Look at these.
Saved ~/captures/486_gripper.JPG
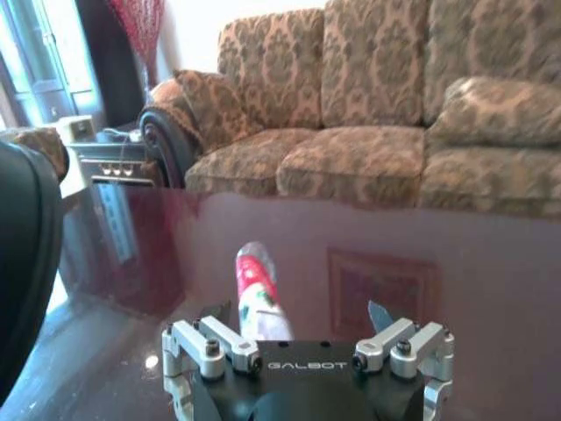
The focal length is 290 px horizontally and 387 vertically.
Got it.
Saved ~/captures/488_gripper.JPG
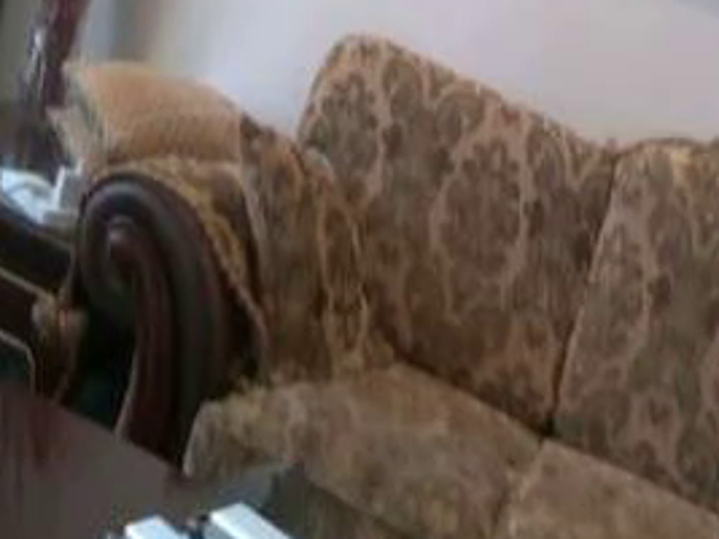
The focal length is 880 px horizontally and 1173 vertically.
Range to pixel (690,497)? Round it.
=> Roughly 1.8 m.
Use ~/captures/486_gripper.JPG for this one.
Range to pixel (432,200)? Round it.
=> Roughly 1.0 m.
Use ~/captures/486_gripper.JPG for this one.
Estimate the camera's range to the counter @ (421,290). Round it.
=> Roughly 0.4 m.
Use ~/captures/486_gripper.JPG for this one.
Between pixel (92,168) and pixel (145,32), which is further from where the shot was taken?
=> Pixel (145,32).
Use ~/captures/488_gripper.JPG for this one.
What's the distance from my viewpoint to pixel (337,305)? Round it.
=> Roughly 1.8 m.
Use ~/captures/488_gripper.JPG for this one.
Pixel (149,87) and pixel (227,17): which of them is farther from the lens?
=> Pixel (227,17).
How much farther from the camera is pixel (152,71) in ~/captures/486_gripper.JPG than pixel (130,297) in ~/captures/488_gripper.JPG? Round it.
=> 0.8 m.
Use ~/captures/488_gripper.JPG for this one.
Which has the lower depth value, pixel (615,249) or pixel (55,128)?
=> Pixel (615,249).
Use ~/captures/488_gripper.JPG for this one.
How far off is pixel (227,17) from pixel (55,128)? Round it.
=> Roughly 0.5 m.
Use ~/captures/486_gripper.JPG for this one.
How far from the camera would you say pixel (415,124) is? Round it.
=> Roughly 1.5 m.
